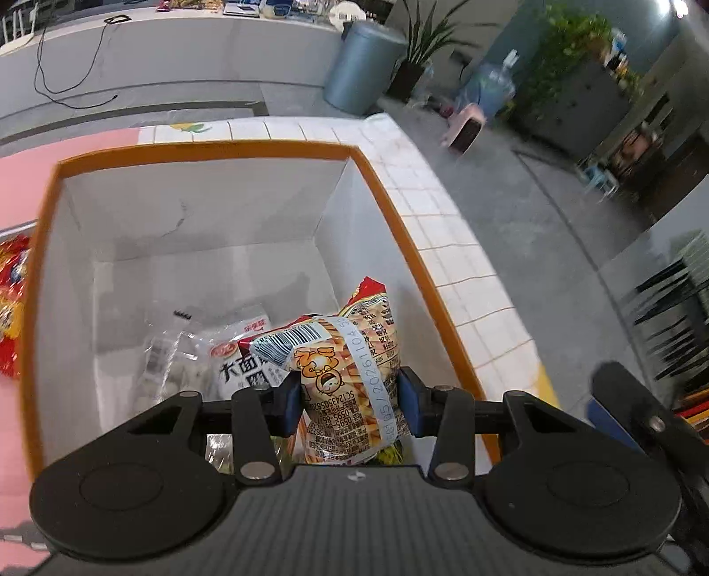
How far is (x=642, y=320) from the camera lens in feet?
4.977

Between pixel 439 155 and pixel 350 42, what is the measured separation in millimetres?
618

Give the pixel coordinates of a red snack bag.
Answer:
[11, 305]

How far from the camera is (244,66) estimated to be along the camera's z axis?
105.0 cm

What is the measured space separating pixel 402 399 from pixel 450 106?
1965mm

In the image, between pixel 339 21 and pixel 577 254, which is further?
pixel 577 254

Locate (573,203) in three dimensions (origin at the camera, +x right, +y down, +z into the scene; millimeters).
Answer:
(1453, -636, 1832)

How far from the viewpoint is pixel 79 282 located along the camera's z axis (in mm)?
172

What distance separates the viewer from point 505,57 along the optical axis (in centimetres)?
153.1

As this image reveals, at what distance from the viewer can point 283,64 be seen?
1106 millimetres

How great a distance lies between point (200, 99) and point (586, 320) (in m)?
1.792

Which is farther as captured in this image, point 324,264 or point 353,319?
point 324,264

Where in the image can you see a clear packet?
(170,363)

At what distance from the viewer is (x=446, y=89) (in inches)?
69.00

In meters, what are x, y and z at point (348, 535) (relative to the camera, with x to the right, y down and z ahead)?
(-0.002, 0.042, 0.048)

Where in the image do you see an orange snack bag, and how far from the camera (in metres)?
(354,367), 0.128 metres

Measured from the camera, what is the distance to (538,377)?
1.102 ft

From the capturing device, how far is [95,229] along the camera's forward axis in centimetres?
18.1

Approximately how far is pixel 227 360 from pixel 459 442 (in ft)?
0.568

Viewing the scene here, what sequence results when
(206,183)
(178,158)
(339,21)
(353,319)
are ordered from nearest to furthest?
(353,319) → (178,158) → (206,183) → (339,21)
